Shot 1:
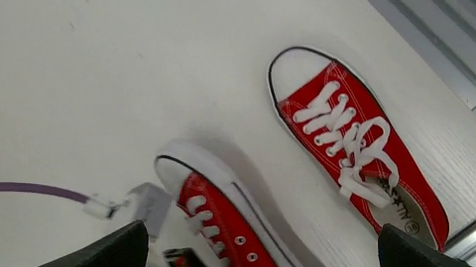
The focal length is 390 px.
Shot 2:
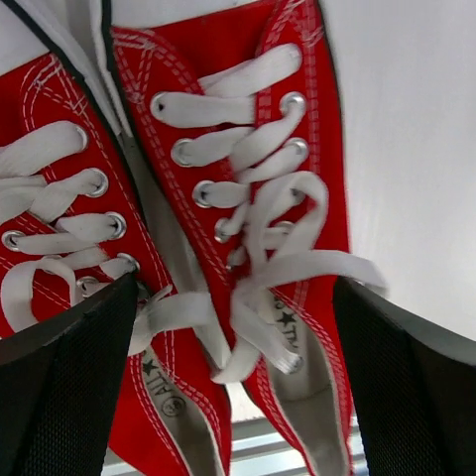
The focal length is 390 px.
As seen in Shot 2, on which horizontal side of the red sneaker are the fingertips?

Right

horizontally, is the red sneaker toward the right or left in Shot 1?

Right

